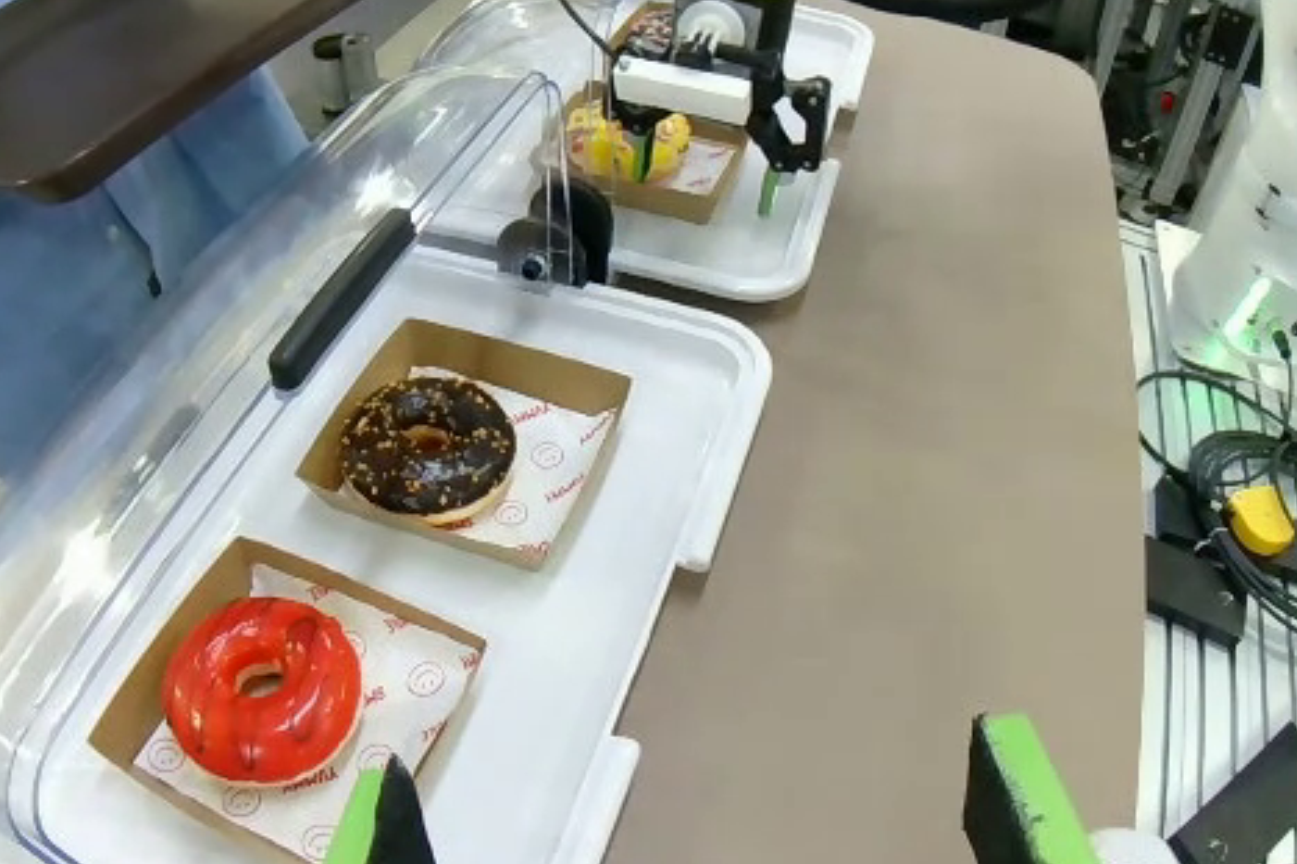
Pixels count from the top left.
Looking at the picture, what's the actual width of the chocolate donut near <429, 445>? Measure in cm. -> Around 9.1 cm, I'd say.
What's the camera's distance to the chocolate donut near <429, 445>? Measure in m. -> Depth: 0.522 m.
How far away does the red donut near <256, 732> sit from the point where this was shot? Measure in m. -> It's 0.405 m away.
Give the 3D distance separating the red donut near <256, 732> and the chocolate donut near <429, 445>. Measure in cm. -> 18.0 cm or so.
